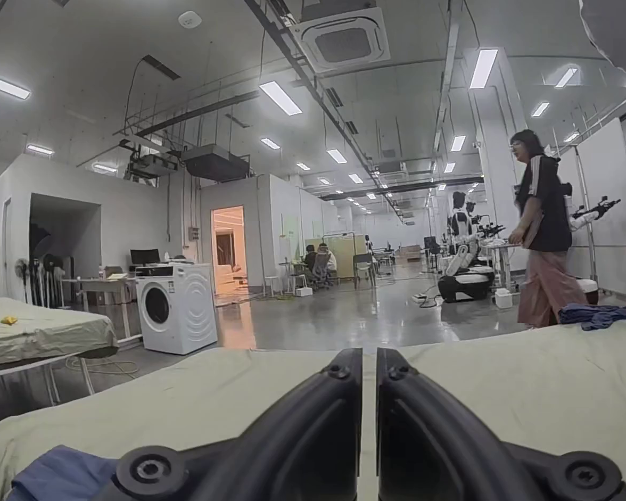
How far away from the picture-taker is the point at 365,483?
1.225ft

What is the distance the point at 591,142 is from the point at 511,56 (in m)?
5.126

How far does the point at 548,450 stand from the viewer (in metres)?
0.313

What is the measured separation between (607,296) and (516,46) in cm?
613.5

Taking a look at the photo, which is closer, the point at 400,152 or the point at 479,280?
the point at 479,280

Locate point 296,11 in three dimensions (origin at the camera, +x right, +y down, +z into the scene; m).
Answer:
(-0.522, -4.433, 4.535)

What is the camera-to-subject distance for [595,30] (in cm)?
71.9

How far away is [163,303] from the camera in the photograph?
276.2 cm

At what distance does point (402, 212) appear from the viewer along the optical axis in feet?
25.194

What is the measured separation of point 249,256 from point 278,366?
7.025 m

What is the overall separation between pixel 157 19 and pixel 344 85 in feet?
15.840

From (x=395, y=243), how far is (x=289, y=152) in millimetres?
4246

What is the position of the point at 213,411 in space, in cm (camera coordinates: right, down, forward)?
(-26.0, 40.0, 67.4)

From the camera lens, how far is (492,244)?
3.638 meters

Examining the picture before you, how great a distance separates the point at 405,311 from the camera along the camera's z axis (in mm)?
4007

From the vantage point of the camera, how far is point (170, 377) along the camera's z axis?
3.018 ft

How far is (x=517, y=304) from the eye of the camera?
302.5 centimetres

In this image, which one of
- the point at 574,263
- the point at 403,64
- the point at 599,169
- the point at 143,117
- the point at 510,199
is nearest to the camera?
the point at 599,169

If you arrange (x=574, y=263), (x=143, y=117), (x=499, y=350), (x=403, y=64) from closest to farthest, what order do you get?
(x=499, y=350)
(x=574, y=263)
(x=403, y=64)
(x=143, y=117)

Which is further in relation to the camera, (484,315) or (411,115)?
(411,115)

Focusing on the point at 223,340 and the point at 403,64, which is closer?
the point at 223,340

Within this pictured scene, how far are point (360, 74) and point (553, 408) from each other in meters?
7.737

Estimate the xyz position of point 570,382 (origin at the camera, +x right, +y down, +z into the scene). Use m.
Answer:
(0.565, 0.327, 0.478)
